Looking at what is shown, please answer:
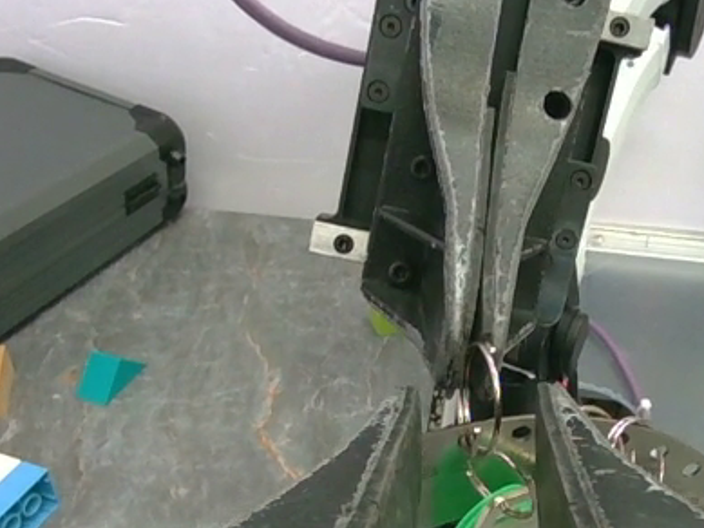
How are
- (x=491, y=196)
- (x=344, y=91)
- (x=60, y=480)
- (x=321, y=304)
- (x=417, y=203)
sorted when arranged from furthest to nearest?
(x=344, y=91) > (x=321, y=304) > (x=60, y=480) > (x=417, y=203) > (x=491, y=196)

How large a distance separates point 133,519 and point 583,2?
417 millimetres

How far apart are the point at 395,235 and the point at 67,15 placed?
26.22 inches

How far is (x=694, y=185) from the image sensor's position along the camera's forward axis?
0.734 meters

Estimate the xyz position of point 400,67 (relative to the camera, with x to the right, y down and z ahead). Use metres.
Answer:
(0.014, -0.054, 0.219)

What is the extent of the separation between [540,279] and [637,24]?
3.12 inches

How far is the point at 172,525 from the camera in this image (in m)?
0.490

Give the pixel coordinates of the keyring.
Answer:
(493,467)

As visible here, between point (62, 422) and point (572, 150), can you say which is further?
point (62, 422)

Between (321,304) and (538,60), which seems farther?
(321,304)

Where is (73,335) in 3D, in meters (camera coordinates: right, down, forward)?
(-0.212, 0.057, 0.650)

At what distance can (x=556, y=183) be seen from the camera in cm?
21.6

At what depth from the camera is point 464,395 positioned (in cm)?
16.1

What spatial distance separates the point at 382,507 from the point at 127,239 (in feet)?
2.223

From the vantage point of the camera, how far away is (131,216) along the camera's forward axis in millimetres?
731

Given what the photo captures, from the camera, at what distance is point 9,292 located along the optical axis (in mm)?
630

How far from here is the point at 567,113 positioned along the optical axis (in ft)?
0.638

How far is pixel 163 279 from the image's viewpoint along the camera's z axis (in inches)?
28.08
